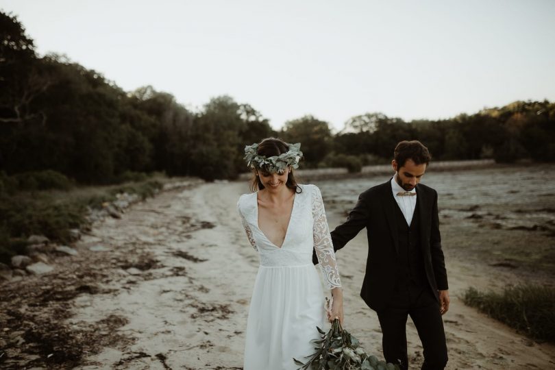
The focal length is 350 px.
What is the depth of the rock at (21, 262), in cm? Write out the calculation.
Edges: (10, 260), (31, 262)
Real size ≈ 37.4 cm
Size in pixels = √((31 - 10)² + (262 - 260)²) = 21 px
Depth = focal length · real size / size in pixels = 350 · 37.4 / 21 = 623.3 cm
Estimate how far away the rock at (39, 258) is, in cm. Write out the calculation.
Edges: (30, 255), (49, 258)
Real size ≈ 36.4 cm
Size in pixels = √((49 - 30)² + (258 - 255)²) = 19 px
Depth = focal length · real size / size in pixels = 350 · 36.4 / 19 = 670.5 cm
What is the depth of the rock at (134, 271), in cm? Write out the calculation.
Edges: (125, 271), (141, 271)
Real size ≈ 28.4 cm
Size in pixels = 141 - 125 = 16 px
Depth = focal length · real size / size in pixels = 350 · 28.4 / 16 = 621.2 cm
